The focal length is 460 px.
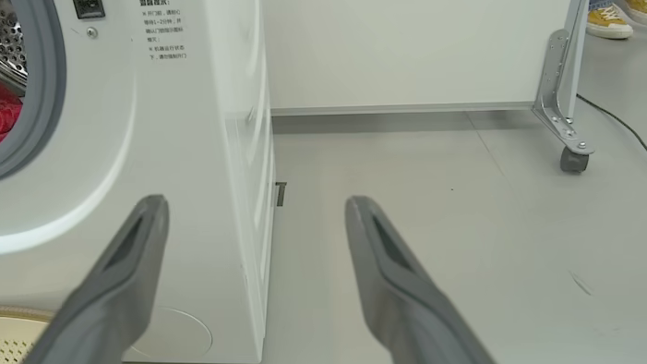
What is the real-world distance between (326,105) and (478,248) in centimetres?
41.7

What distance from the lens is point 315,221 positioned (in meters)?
0.805

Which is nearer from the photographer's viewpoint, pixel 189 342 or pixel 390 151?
pixel 189 342

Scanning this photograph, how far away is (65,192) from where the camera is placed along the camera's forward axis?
396mm

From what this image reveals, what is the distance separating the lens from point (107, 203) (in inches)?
15.15

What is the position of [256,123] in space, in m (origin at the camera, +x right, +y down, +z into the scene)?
(-0.083, -0.072, 0.553)

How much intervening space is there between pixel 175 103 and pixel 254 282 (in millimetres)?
237

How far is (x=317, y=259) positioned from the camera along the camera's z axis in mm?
730

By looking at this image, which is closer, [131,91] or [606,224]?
[131,91]

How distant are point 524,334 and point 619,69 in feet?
3.290

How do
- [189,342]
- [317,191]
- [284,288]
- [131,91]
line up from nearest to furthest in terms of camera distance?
[131,91]
[189,342]
[284,288]
[317,191]

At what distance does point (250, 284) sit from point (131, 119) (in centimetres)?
21.7

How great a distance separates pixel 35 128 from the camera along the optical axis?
1.159 feet

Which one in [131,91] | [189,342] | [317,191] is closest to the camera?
[131,91]

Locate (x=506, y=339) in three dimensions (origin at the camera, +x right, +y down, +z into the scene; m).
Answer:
(0.228, 0.200, 0.633)

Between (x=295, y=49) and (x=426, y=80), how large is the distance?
0.273m

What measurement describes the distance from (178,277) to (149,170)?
131mm

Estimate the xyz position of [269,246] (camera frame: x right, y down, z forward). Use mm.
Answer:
(-84, 98, 697)

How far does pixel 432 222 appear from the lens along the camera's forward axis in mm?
815

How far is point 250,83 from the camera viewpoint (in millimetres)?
504

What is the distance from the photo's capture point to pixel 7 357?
0.479 m

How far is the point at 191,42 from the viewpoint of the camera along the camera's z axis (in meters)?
0.311

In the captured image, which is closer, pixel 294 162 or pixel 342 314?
pixel 342 314
